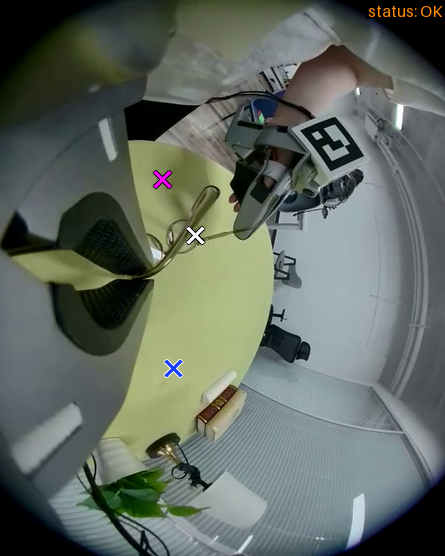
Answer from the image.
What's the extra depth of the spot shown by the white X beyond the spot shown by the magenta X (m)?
Looks like 0.067m.
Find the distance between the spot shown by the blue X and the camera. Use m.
Its depth is about 0.234m.
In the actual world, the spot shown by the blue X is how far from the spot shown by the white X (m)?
Around 0.273m, point to point.
